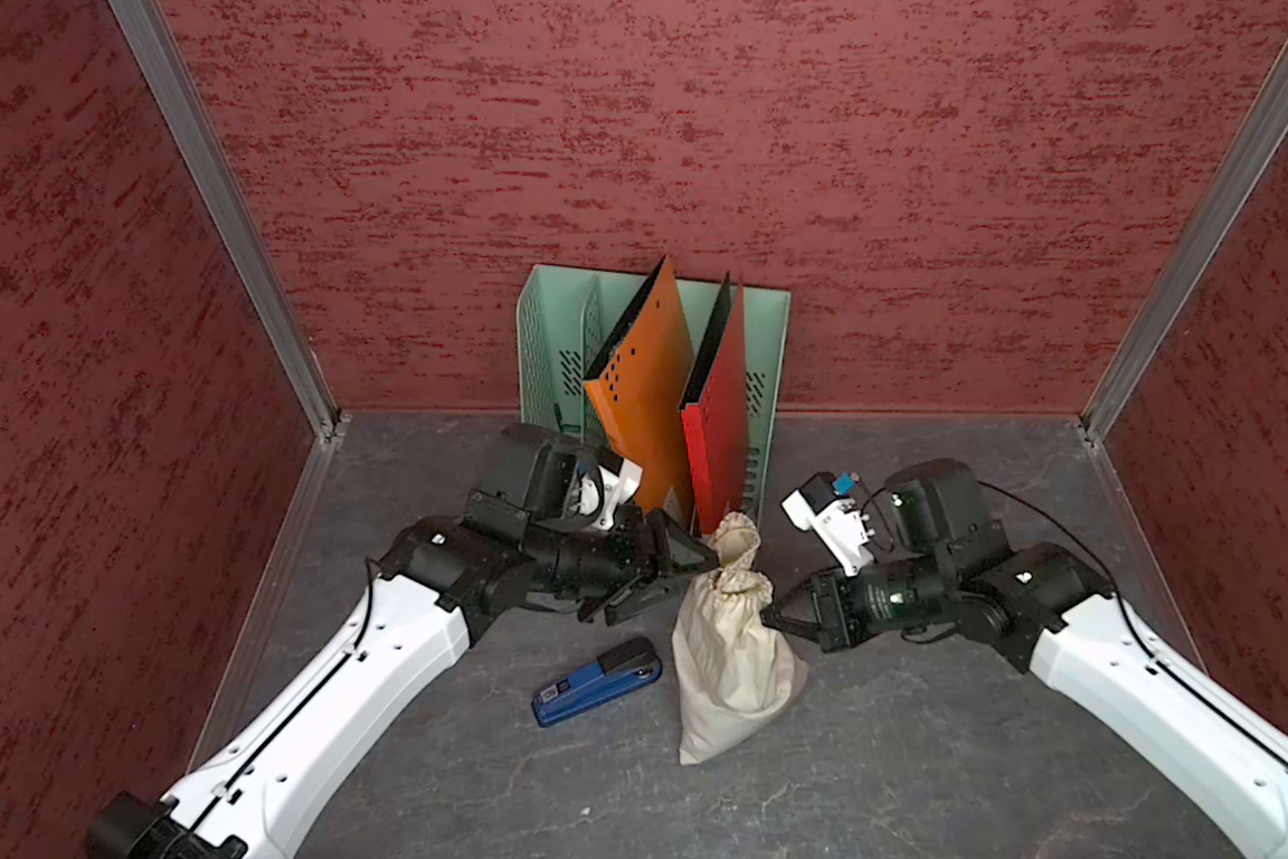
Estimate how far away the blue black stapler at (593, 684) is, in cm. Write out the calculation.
Opposite edges: (532, 714), (654, 653)
True span ≈ 15.4 cm
Span in the image = sqrt((654 - 532)^2 + (714 - 653)^2) = 136 px
Focal length ≈ 810 px
Depth = focal length * true span / span in the image = 810 * 15.4 / 136 = 91.7 cm
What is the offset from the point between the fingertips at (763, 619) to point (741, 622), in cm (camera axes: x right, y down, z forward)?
-2.0, 0.1, -1.0
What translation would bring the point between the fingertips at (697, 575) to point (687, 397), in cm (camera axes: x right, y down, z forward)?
-0.8, -17.1, 9.1
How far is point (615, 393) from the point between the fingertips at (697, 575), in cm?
23.9
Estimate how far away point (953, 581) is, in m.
0.592
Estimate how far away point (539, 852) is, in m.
0.837
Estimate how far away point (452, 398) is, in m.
1.260
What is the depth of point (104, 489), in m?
0.794
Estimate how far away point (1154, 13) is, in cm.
83.1
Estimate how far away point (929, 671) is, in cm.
97.4
